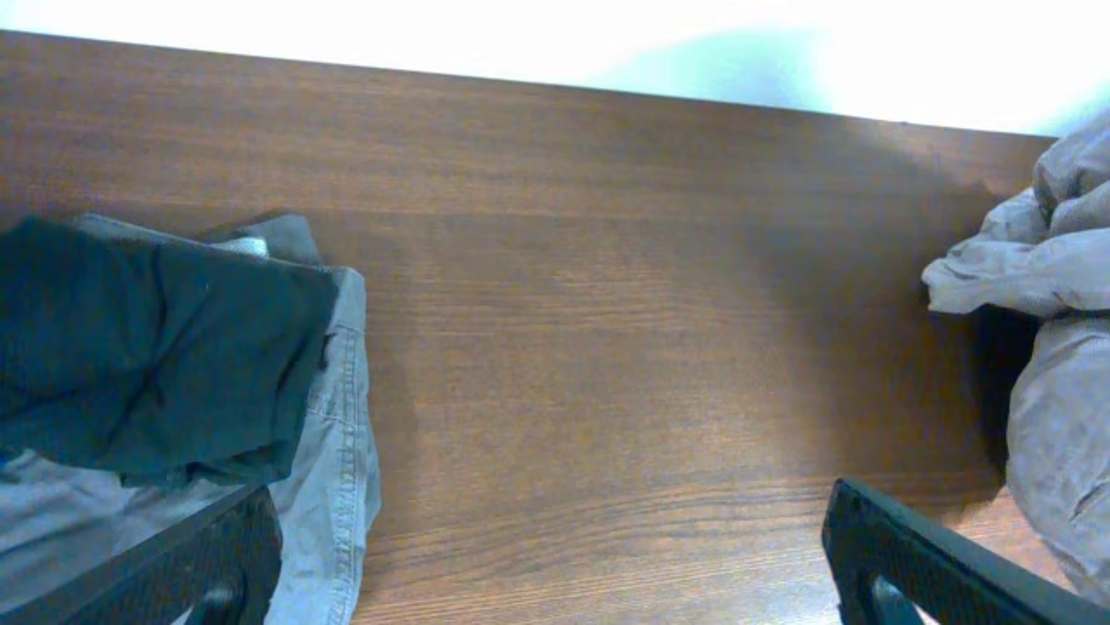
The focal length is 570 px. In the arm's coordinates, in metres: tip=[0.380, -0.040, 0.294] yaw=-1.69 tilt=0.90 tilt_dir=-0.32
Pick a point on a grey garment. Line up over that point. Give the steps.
Grey garment: at (75, 519)
Spot straight below the gripper: (438, 548)
Gap right in the picture ≈ -0.188 m
Gap up in the picture ≈ 0.010 m
Picture right, in the arm's axes = (cos(yaw), sin(yaw)) = (cos(-1.69), sin(-1.69)) = (-0.119, -0.993)
Picture up, in the arm's axes = (-sin(yaw), cos(yaw)) = (0.993, -0.119)
Move = gap right × picture right + gap up × picture up = -0.188 × (-0.119, -0.993) + 0.010 × (0.993, -0.119) = (0.032, 0.185) m
Goal = tip + move = (0.380, -0.040) + (0.032, 0.185) = (0.412, 0.145) m
Length of the move = √(0.032² + 0.185²) = 0.188 m
Lined up already (within 0.02 m)? 0.188 ≥ 0.02, so no
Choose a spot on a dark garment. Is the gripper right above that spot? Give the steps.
Dark garment: at (163, 335)
Spot straight below the gripper: (438, 548)
Gap right in the picture ≈ -0.158 m
Gap up in the picture ≈ 0.100 m
Picture right, in the arm's axes = (cos(yaw), sin(yaw)) = (cos(-1.69), sin(-1.69)) = (-0.119, -0.993)
Picture up, in the arm's axes = (-sin(yaw), cos(yaw)) = (0.993, -0.119)
Move = gap right × picture right + gap up × picture up = -0.158 × (-0.119, -0.993) + 0.100 × (0.993, -0.119) = (0.118, 0.145) m
Goal = tip + move = (0.380, -0.040) + (0.118, 0.145) = (0.498, 0.105) m
Length of the move = √(0.118² + 0.145²) = 0.187 m
Lined up (within 0.02 m)? 0.187 ≥ 0.02, so no
